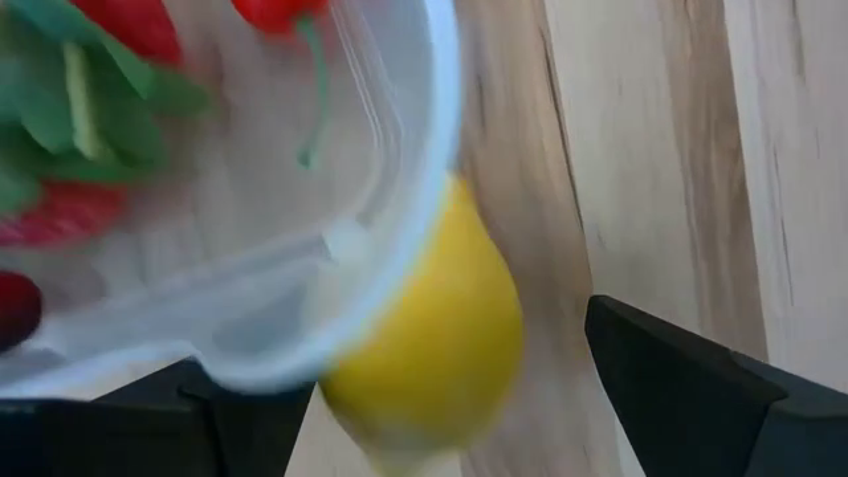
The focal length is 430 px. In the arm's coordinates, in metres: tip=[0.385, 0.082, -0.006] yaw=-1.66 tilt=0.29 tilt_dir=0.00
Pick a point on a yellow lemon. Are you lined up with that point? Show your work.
Yellow lemon: pixel (416, 388)
Spot straight below the gripper: (466, 317)
Error right in the image ≈ -0.012 m
Error up in the image ≈ -0.009 m
Image right, in the arm's axes = (cos(yaw), sin(yaw)) = (cos(-1.66), sin(-1.66)) = (-0.089, -0.996)
Image up, in the arm's axes = (-sin(yaw), cos(yaw)) = (0.996, -0.089)
Move = error right * image right + error up * image up = -0.012 * (-0.089, -0.996) + (-0.009) * (0.996, -0.089) = (-0.008, 0.013) m
Goal = tip + move = (0.385, 0.082) + (-0.008, 0.013) = (0.377, 0.095) m
Length of the move = sqrt((-0.008)^2 + 0.013^2) = 0.015 m
Lined up (within 0.02 m)? 0.015 < 0.02, so yes
